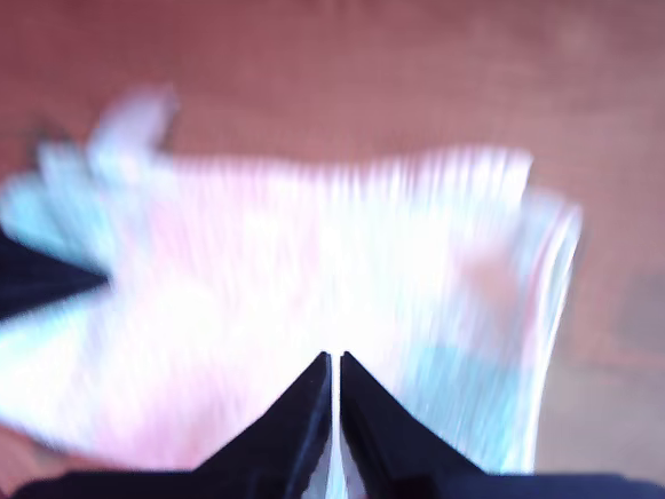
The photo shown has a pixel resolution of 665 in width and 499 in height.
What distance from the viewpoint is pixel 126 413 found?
0.210 m

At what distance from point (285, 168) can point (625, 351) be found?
0.143 m

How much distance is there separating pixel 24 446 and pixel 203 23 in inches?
8.48

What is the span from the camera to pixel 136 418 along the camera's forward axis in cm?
20.8

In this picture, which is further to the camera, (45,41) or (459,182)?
(45,41)

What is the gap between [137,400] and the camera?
0.686 ft

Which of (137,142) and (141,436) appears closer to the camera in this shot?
(141,436)

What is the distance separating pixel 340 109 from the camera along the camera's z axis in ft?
0.725

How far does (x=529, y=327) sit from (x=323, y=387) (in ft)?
0.315

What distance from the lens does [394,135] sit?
0.210 m

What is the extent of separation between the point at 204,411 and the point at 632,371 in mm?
149

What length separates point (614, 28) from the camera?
0.629 feet

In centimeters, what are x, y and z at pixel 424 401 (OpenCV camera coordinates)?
(3.2, 5.2, 17.8)

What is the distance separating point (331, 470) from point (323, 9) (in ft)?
0.637

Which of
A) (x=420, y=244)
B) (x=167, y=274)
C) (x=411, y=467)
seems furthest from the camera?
(x=167, y=274)

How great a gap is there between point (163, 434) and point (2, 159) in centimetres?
18.7

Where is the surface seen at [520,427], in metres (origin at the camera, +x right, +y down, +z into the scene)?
(0.061, 0.058, 0.168)

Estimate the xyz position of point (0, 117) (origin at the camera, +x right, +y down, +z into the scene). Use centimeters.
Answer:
(-18.8, -7.5, 29.4)

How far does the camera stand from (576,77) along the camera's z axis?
192 mm

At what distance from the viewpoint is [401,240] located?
19.8 cm

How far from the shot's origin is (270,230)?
0.711 ft

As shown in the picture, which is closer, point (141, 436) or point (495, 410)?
point (495, 410)

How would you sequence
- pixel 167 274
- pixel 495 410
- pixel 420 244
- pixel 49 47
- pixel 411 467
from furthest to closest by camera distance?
pixel 49 47
pixel 167 274
pixel 420 244
pixel 495 410
pixel 411 467
